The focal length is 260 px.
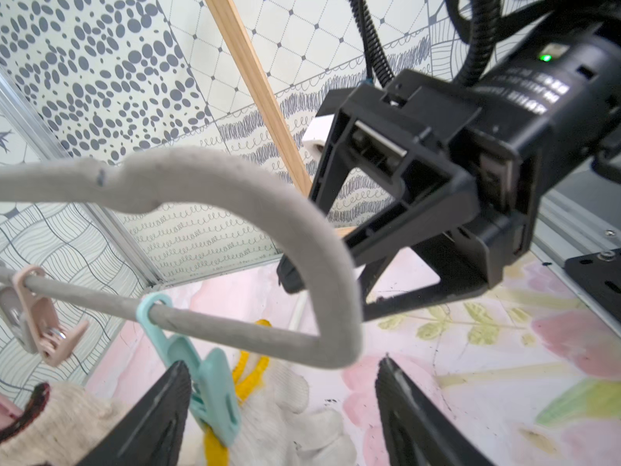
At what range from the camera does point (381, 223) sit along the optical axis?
9.9cm

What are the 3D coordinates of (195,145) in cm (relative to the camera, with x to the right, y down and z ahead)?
(-21.8, -15.4, 46.8)

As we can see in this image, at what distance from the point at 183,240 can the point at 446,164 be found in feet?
2.019

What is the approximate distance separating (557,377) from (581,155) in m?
0.239

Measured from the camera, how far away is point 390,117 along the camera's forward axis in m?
0.102

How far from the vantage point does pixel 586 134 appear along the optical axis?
109 millimetres

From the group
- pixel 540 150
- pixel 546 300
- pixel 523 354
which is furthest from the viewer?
pixel 546 300

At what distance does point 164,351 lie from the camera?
116mm

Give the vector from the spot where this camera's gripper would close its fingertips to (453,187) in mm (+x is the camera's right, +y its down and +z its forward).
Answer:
(52, -61, -13)

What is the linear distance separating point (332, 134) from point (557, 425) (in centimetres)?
29.2

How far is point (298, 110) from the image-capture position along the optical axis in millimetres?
437

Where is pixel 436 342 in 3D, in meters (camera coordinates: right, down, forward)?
(0.140, 0.115, 0.315)

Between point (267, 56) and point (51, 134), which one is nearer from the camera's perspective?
point (267, 56)

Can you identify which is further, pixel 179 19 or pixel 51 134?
pixel 51 134

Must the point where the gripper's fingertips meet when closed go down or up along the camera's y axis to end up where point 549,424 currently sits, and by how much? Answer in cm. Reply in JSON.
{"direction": "down", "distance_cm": 9.8}

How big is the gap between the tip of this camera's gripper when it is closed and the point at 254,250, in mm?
529

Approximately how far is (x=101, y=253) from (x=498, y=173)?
68.7cm

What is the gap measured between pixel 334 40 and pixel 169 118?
0.302 meters

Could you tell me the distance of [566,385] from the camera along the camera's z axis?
0.257 m

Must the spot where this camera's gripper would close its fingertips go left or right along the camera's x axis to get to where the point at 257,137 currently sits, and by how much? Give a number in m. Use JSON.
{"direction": "left", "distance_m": 0.087}

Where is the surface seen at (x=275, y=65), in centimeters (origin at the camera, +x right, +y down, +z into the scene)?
(-5.6, -24.5, 39.9)

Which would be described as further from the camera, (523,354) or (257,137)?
(257,137)

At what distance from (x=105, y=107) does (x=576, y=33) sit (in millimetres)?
585

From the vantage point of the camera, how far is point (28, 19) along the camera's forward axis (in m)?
0.357

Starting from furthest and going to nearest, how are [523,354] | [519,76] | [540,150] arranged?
[523,354], [519,76], [540,150]

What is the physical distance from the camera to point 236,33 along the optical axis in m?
0.299

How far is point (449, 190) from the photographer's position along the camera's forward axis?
0.083m
